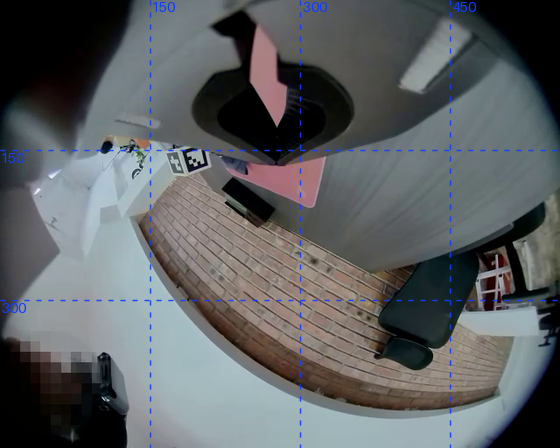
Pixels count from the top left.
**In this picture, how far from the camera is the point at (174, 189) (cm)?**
That's 103.8 centimeters.

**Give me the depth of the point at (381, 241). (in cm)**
It's 34.6 centimeters away.

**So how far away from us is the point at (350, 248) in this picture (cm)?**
It's 50.8 centimeters away.

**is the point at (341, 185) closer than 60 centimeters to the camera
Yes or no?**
yes

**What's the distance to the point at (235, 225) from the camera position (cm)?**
Roughly 80.0 centimeters from the viewpoint.

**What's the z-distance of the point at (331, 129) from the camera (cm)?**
Roughly 5.4 centimeters from the viewpoint.

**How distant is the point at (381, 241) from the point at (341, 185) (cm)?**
About 23.0 centimeters.

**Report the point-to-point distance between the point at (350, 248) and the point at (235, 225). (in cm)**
Close to 64.8 centimeters.

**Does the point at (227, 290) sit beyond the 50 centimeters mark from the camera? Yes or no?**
yes

